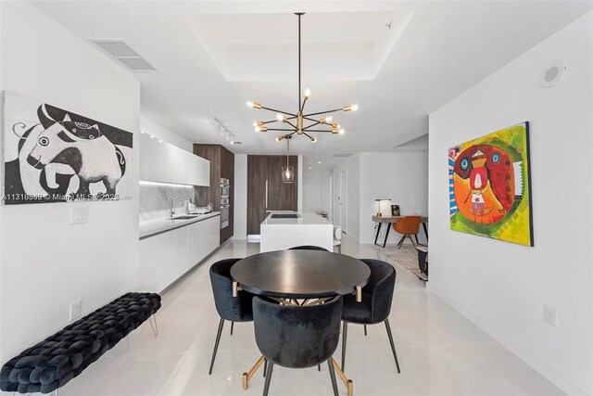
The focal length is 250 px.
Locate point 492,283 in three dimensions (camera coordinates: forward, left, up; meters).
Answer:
(2.46, -1.91, -0.83)

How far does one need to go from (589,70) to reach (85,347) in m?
3.64

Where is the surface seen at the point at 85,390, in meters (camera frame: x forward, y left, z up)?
(1.76, 1.47, -1.35)

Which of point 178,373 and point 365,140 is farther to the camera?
point 365,140

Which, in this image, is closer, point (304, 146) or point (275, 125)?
point (275, 125)

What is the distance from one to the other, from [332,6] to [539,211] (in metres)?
2.18

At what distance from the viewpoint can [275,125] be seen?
441cm

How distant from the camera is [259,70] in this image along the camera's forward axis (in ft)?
8.63

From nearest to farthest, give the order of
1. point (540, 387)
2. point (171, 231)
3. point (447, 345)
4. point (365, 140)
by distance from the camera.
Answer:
point (540, 387) → point (447, 345) → point (171, 231) → point (365, 140)

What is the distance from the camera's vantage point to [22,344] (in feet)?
5.13

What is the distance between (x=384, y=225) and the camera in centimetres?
696

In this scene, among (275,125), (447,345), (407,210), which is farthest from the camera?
(407,210)

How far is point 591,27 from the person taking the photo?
1649mm

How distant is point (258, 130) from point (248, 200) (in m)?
4.98

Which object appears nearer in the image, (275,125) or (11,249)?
(11,249)

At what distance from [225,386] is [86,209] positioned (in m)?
1.73

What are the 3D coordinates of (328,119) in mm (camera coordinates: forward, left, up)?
(2604, -330, 813)

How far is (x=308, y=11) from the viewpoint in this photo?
1.68 metres

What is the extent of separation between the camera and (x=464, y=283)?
9.42ft

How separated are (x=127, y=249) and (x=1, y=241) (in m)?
1.08

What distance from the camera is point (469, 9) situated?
1612mm

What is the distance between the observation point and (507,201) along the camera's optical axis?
226 cm

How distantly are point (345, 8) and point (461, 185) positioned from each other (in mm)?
2265
